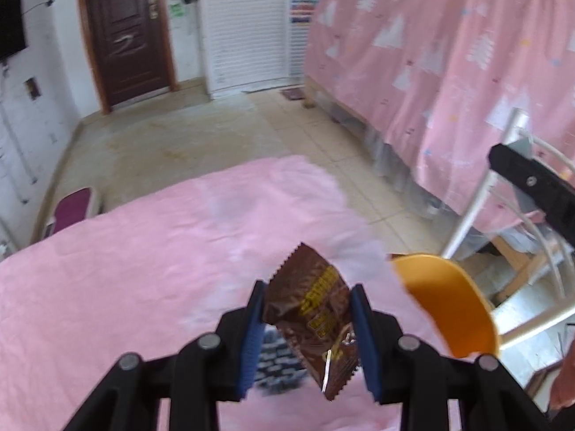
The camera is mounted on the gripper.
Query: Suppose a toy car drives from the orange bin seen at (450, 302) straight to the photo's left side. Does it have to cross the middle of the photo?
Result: yes
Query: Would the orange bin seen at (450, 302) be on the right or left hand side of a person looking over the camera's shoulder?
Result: right
